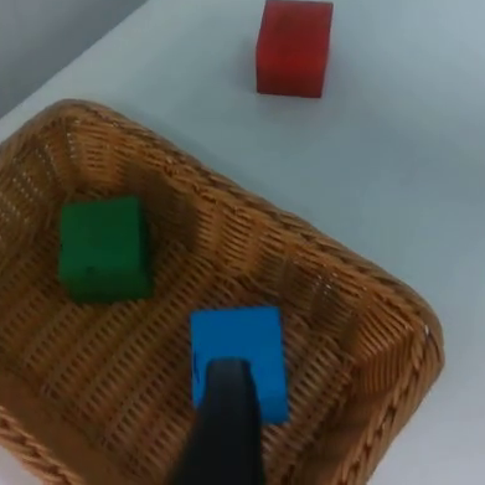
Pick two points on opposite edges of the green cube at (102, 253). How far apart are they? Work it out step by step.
Real span ≈ 6.7 cm
Opposite edges: (97, 199), (107, 303)
Apparent span = √((107 - 97)² + (303 - 199)²) = 104 px
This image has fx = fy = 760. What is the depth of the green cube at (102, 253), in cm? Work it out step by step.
Distance from the camera = focal length × real span / apparent span = 760 × 6.7 / 104 = 49.0 cm
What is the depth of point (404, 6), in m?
0.60
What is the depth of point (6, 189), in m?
0.50
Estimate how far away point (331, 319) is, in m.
0.45
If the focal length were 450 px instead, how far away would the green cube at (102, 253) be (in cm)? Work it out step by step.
Distance from the camera = focal length × real span / apparent span = 450 × 6.7 / 104 = 29.0 cm
